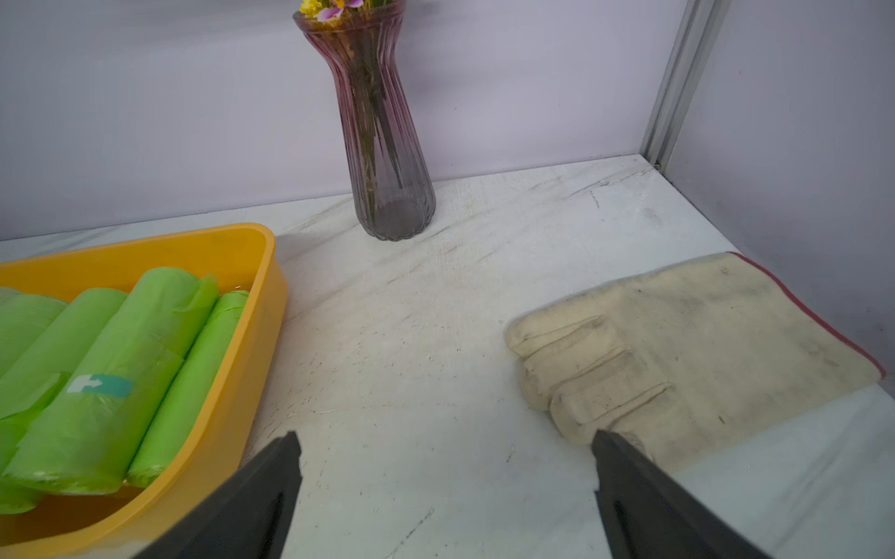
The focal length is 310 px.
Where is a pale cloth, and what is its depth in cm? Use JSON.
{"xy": [685, 356], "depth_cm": 25.1}
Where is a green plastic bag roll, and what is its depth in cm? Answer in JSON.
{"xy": [184, 398], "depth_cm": 20.5}
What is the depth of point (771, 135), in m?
0.34
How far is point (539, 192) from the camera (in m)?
0.45
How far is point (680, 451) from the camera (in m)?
0.20
